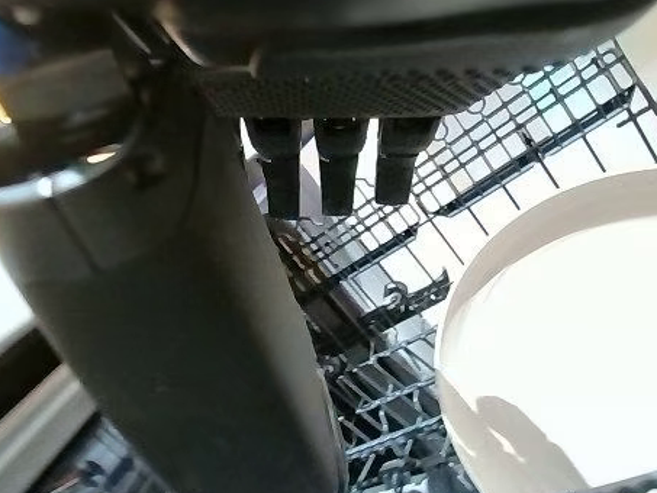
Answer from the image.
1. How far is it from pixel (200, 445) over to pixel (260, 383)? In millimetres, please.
Around 15 mm, point to point.
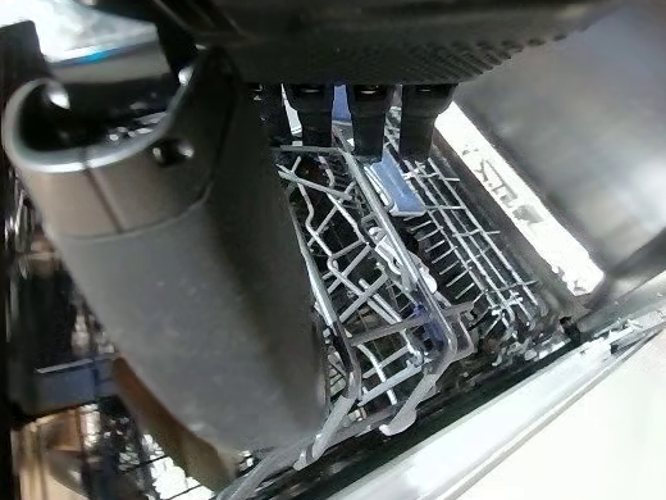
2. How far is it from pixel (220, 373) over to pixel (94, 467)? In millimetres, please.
Around 159 mm, point to point.
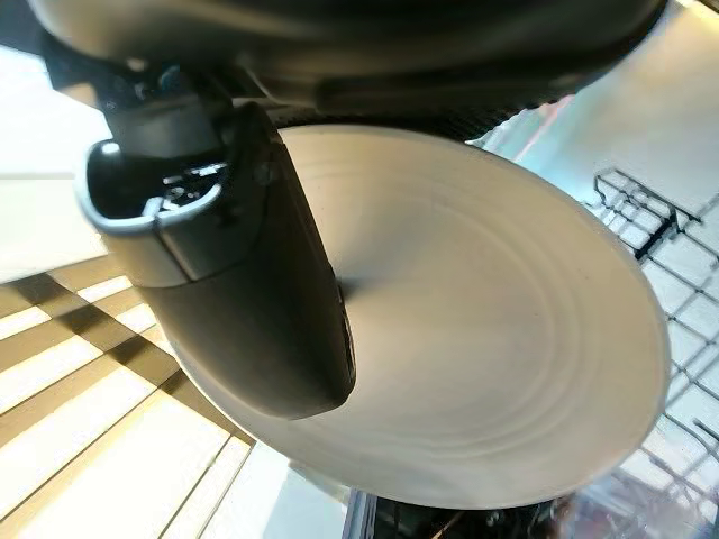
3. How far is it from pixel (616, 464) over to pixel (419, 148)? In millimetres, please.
Around 135 mm, point to point.
